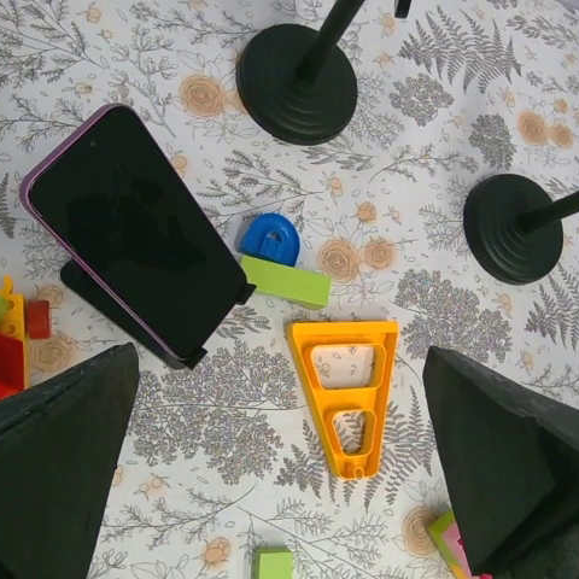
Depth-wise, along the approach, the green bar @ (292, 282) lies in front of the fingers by 19 cm.
